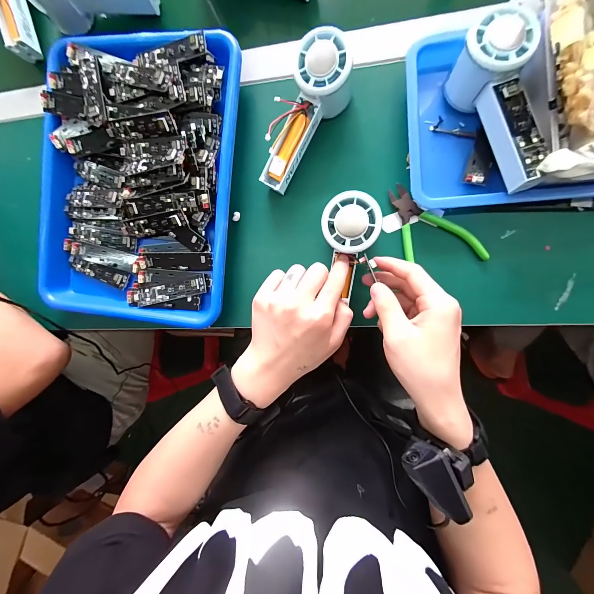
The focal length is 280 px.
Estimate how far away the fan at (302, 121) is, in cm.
30.2
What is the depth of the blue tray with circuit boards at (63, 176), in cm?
33.4
